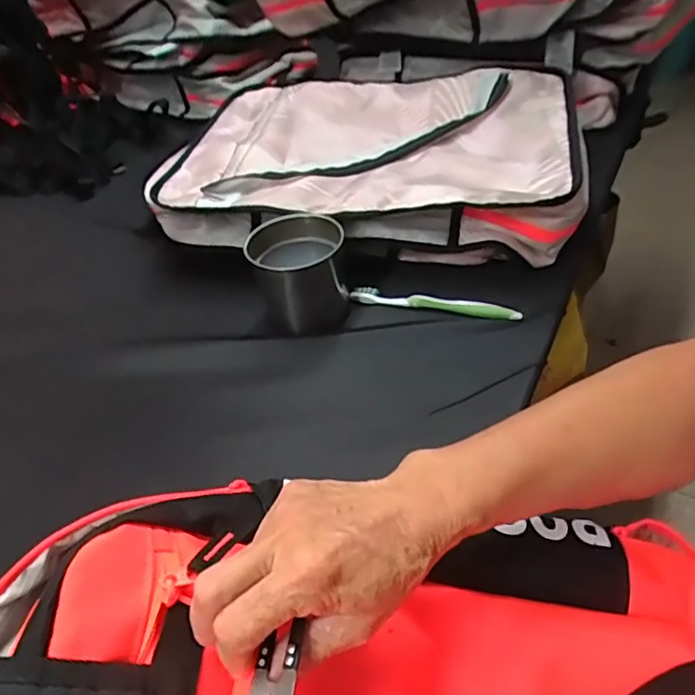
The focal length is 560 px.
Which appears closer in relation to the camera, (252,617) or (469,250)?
(252,617)

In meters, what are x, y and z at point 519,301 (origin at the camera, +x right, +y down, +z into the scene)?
(0.184, -0.049, 0.597)

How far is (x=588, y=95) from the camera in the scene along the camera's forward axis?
0.920 m

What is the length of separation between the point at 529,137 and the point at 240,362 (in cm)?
46.9

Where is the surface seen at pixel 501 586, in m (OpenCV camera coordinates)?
(0.100, 0.155, 0.363)

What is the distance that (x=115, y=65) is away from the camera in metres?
1.116

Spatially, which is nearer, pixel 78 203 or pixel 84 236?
pixel 84 236

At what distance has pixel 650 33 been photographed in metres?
0.907

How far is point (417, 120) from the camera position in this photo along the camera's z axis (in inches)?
32.04

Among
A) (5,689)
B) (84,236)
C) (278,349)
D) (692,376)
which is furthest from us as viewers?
(84,236)

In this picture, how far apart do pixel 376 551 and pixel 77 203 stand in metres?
0.840

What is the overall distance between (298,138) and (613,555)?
0.621 meters

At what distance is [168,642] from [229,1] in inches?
44.12

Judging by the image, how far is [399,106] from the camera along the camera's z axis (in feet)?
2.705

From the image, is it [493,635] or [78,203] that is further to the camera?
[78,203]

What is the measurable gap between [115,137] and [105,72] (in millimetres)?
246

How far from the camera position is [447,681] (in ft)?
1.127

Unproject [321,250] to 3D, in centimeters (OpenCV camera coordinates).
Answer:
(-2.9, -10.8, 62.3)

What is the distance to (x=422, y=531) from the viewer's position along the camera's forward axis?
0.285 meters

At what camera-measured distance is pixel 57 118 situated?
3.316 ft

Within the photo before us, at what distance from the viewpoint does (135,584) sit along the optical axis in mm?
273

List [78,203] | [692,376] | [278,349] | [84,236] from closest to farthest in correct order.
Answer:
[692,376] → [278,349] → [84,236] → [78,203]

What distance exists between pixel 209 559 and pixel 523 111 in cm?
75.2
